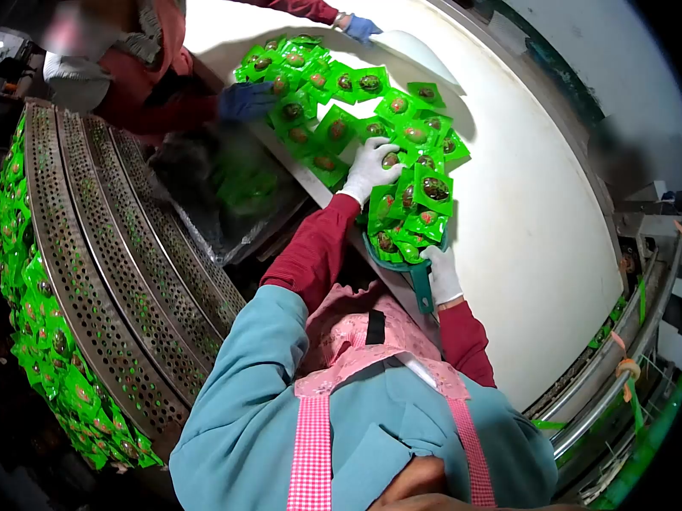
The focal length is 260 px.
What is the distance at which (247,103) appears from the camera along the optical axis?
49.2 cm

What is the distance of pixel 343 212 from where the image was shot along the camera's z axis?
17.06 inches

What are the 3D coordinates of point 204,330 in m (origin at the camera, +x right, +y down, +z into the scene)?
(-0.363, 0.207, 0.614)

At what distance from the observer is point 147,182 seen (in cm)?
71.3

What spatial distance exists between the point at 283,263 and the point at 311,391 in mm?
194

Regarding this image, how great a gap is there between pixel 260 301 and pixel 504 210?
0.539 metres

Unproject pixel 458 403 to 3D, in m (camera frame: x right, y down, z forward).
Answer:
(0.129, 0.156, 0.225)

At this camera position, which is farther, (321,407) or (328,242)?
(328,242)

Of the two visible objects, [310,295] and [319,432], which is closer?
[319,432]

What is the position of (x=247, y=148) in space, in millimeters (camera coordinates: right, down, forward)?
(-284, -331, 723)

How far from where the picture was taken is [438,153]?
48.4 cm

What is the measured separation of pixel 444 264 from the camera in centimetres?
43.3

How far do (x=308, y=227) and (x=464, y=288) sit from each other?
1.314 ft

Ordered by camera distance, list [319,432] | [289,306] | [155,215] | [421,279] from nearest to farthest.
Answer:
[319,432], [289,306], [421,279], [155,215]

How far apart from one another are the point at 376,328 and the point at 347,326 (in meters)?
0.058

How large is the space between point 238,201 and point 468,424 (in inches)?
31.84

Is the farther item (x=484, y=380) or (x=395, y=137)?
(x=395, y=137)

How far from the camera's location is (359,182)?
455mm

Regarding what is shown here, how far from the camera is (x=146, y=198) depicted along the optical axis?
26.71 inches

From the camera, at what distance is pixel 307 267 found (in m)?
0.376

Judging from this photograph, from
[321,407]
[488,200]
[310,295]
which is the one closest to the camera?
[321,407]

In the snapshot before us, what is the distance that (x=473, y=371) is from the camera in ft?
1.193

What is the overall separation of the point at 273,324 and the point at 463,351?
0.999 ft
